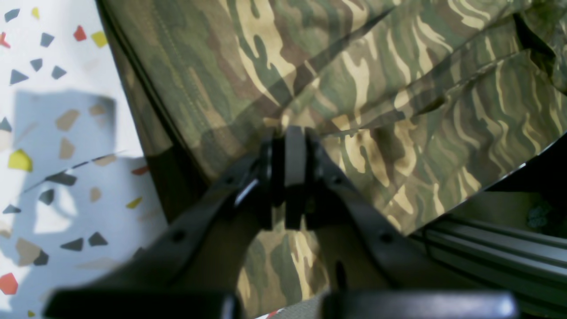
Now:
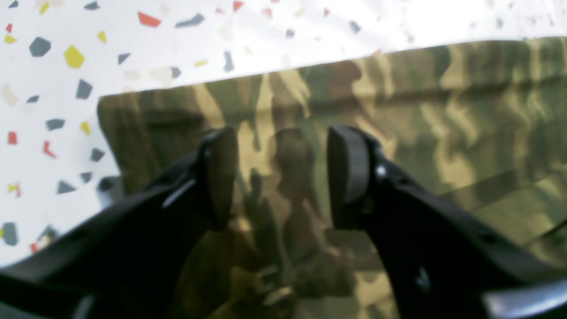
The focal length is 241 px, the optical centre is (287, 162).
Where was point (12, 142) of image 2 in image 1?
out of view
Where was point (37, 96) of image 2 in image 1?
out of view
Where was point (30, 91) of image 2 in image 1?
out of view
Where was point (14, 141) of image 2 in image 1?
out of view
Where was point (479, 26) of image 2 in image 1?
out of view
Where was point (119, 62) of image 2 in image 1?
out of view
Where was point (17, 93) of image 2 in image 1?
out of view
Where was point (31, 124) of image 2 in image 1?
out of view
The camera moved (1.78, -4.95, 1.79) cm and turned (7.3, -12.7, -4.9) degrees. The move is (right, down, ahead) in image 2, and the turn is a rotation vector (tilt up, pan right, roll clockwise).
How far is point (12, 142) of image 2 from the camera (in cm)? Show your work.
In image 1: out of view, so can't triangulate
Estimated depth ~ 13.4 cm
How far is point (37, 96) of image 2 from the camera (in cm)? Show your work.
In image 1: out of view, so can't triangulate
Estimated depth ~ 13.9 cm
